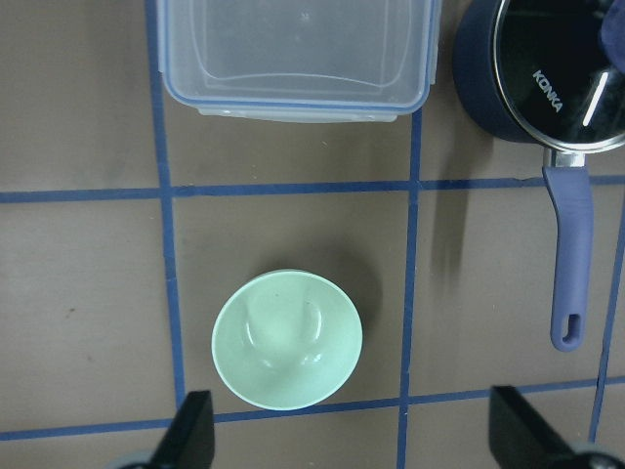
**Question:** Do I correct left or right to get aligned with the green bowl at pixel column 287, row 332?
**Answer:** Left.

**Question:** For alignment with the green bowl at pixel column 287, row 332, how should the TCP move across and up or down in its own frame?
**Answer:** 4.0 cm to the left; 7.4 cm down.

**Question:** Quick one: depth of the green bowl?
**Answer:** 45.8 cm.

